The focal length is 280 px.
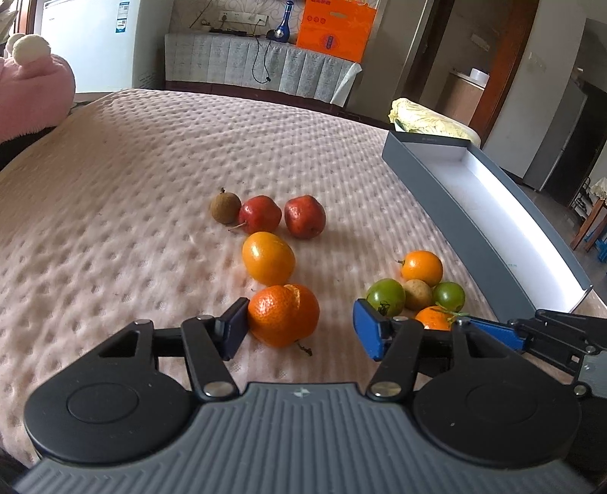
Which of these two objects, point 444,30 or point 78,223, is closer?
point 78,223

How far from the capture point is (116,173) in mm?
237

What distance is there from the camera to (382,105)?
2.04 metres

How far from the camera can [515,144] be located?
2219 millimetres

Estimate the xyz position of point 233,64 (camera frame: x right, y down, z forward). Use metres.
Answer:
(-0.421, -1.053, 1.454)

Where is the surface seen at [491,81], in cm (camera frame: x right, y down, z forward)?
(180.4, -148.8, 193.5)

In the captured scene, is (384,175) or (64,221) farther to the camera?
(384,175)

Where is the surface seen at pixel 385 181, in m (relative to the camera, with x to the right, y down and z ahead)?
(0.111, -0.076, 0.361)

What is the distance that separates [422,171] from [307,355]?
0.24 metres

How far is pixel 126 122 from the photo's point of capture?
326mm

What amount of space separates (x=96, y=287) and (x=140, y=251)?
0.143ft

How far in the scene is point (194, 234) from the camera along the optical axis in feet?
0.68

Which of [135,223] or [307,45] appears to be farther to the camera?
[307,45]

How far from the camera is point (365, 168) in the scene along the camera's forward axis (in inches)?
14.67

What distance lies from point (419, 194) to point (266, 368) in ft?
0.86

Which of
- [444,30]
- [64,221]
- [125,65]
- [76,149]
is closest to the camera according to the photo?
[64,221]

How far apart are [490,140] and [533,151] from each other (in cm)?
71.7

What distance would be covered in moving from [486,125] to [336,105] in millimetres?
1606

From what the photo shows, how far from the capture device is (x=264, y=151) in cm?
34.0

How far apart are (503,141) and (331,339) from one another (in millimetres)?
3053

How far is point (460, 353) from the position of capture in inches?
2.71

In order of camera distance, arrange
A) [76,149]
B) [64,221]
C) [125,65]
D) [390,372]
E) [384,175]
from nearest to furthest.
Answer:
[390,372] → [64,221] → [76,149] → [384,175] → [125,65]

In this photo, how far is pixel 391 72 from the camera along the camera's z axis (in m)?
1.84
